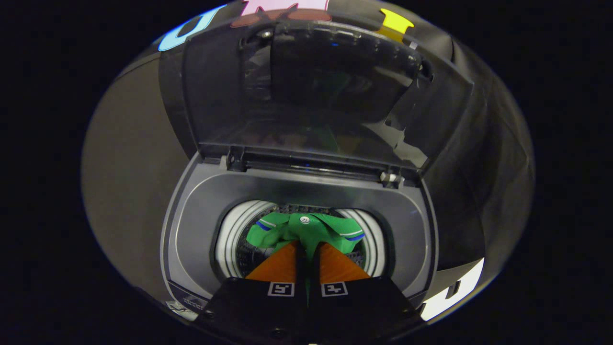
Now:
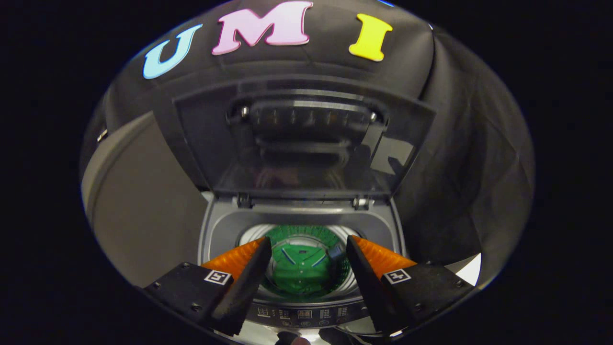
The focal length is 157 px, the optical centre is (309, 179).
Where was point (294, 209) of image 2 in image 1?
[302, 176]
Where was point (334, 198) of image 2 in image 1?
[357, 167]
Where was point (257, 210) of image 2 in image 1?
[252, 174]
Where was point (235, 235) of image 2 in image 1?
[217, 215]
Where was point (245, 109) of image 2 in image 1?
[268, 32]
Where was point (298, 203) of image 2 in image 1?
[308, 171]
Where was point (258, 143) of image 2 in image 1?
[272, 73]
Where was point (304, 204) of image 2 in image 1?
[318, 173]
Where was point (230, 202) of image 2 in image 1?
[218, 163]
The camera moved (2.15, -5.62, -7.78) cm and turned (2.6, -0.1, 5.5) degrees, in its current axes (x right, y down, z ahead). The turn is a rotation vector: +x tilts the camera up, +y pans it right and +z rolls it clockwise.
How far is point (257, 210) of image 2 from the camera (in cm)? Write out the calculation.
Match in image 1: (252, 174)
Lens distortion: too large to triangulate
Estimated depth ≈ 27.6 cm
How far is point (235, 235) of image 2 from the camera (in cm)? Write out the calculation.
Match in image 1: (217, 215)
Lens distortion: too large to triangulate
Estimated depth ≈ 29.0 cm
